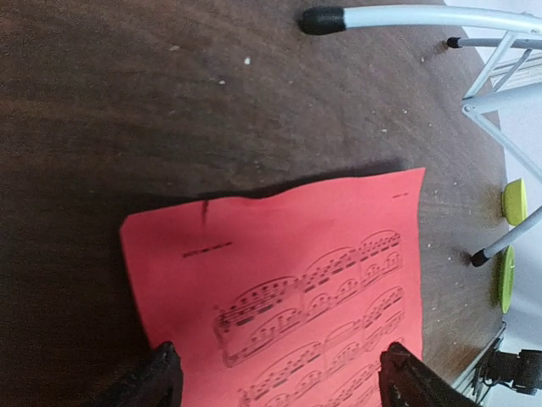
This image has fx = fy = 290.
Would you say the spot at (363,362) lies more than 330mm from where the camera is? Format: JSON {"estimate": false}
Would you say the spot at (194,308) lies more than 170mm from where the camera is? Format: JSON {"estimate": false}
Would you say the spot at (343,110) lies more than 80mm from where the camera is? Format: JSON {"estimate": true}
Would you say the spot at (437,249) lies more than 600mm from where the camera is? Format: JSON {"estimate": false}
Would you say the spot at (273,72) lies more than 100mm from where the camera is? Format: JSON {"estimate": true}
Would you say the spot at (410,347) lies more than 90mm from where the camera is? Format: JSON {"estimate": true}
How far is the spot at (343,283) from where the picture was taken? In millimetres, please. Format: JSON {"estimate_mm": 164}
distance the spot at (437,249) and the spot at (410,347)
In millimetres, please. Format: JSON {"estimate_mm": 101}
